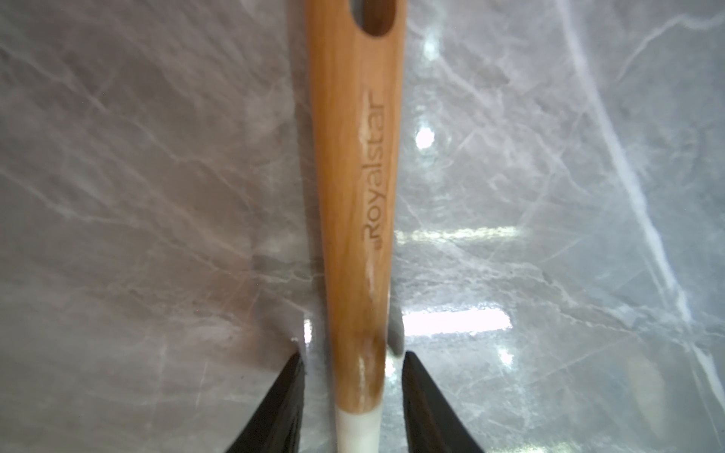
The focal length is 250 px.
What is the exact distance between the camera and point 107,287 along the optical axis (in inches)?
3.08

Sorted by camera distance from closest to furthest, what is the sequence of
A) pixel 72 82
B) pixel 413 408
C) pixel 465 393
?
pixel 72 82 < pixel 413 408 < pixel 465 393

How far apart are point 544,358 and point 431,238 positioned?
0.260 ft

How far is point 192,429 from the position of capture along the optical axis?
0.334 ft

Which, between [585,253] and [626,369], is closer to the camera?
[585,253]

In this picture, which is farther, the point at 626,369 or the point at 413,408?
the point at 626,369

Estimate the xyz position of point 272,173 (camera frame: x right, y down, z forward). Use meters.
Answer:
(-0.023, -0.013, 0.072)

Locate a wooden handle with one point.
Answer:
(353,176)

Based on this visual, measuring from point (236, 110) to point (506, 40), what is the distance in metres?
0.073

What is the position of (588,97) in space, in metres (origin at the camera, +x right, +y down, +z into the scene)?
(0.068, -0.034, 0.074)

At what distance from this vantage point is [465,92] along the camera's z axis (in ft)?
0.231

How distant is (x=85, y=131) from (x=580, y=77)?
13.4 cm

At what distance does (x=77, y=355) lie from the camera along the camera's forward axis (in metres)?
0.085

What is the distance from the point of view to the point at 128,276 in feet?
0.255

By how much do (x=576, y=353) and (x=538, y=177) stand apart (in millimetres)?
82

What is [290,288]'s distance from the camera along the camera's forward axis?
3.32 inches

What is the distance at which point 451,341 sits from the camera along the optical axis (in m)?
0.100

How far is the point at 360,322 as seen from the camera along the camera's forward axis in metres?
0.069
